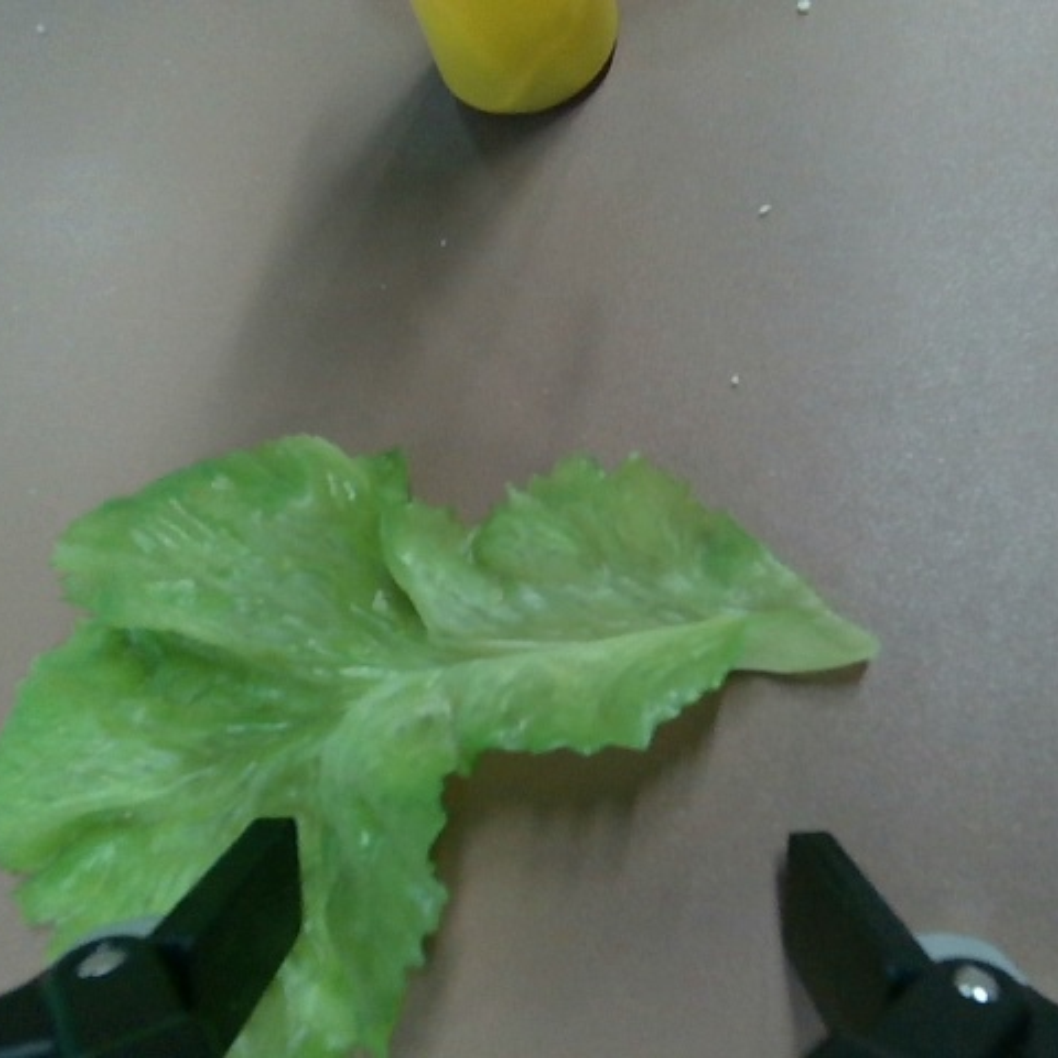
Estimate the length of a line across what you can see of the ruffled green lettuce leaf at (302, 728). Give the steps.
Real span ≈ 14.0 cm
Opposite edges: (55, 929), (633, 459)
Span in the image = √((633 - 55)² + (929 - 459)²) = 745 px
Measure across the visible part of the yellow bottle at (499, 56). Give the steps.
Real span ≈ 4.2 cm
Opposite edges: (433, 56), (609, 56)
Span in the image = 609 - 433 = 176 px
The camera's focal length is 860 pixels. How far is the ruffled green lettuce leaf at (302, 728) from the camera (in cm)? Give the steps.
Distance = focal length · real span / span in the image = 860 · 14.0 / 745 = 16.2 cm
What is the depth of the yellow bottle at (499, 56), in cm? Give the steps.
Distance = focal length · real span / span in the image = 860 · 4.2 / 176 = 20.5 cm
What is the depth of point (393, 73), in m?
0.227
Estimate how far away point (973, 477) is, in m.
0.160
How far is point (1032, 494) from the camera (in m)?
0.157
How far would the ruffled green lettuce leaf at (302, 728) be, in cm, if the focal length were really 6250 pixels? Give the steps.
Distance = focal length · real span / span in the image = 6250 · 14.0 / 745 = 117.4 cm
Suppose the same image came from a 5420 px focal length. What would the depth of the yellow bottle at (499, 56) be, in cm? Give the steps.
Distance = focal length · real span / span in the image = 5420 · 4.2 / 176 = 129.3 cm
